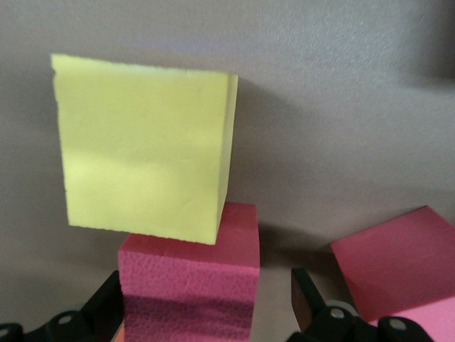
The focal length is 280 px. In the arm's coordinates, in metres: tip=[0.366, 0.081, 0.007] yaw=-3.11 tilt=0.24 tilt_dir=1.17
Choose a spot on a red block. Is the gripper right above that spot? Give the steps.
Red block: at (188, 285)
Spot straight below the gripper: (210, 272)
Error right in the picture ~ -0.001 m
Error up in the picture ~ 0.029 m, after correcting for the viewing angle (in raw pixels, the point is below the landing spot)
Picture right, in the arm's axes = (cos(yaw), sin(yaw)) = (cos(-3.11), sin(-3.11)) = (-1.000, -0.032)
Picture up, in the arm's axes = (-sin(yaw), cos(yaw)) = (0.032, -1.000)
Move = error right * picture right + error up * picture up = -0.001 * (-1.000, -0.032) + 0.029 * (0.032, -1.000) = (0.002, -0.029) m
Goal = tip + move = (0.366, 0.081) + (0.002, -0.029) = (0.368, 0.052) m
Distance to move = sqrt(0.002**2 + (-0.029)**2) = 0.029 m
Lined up (within 0.02 m)? 0.029 >= 0.02, so no
